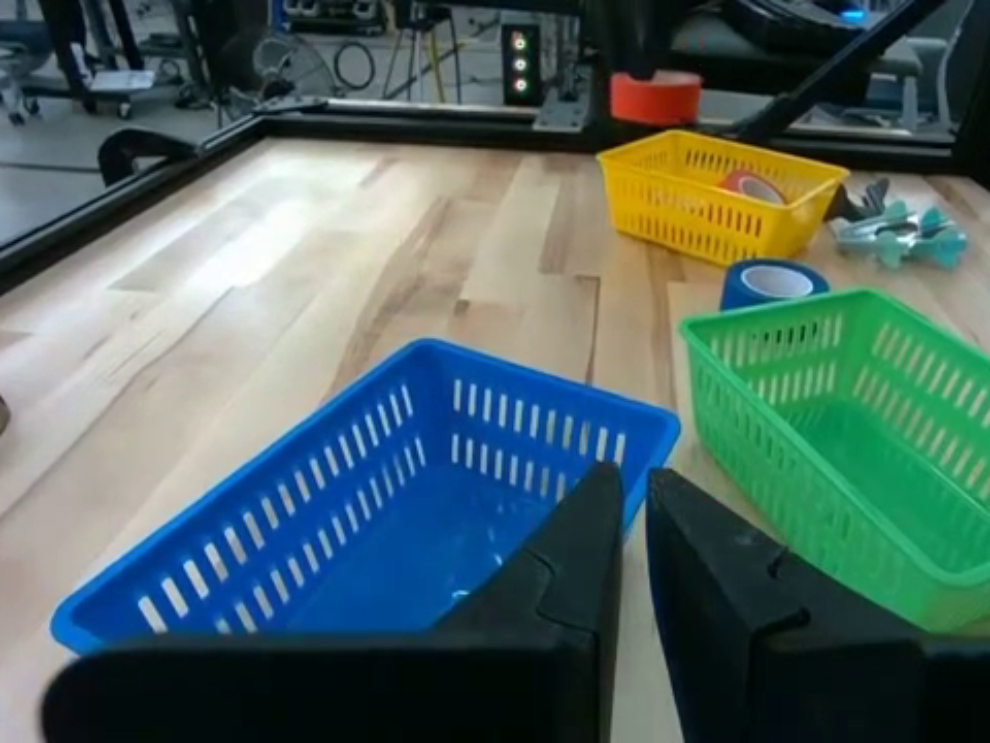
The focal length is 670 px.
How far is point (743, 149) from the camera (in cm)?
55.0
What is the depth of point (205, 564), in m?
0.198
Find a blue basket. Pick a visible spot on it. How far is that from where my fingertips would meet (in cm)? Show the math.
Where the fingertips would meet: pixel (634, 496), depth ≈ 11.0 cm
Blue basket: pixel (345, 537), depth ≈ 25.0 cm
Ahead = object depth − fingertip depth = 25.0 − 11.0 = 14.0 cm
Right of the fingertips ≈ -9.5 cm
Down from the fingertips ≈ 4.0 cm
Straight-line distance = √(ahead² + right² + down²) = √(14.0² + (-9.5)² + 4.0²) = 17.4 cm
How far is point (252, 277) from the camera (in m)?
0.449
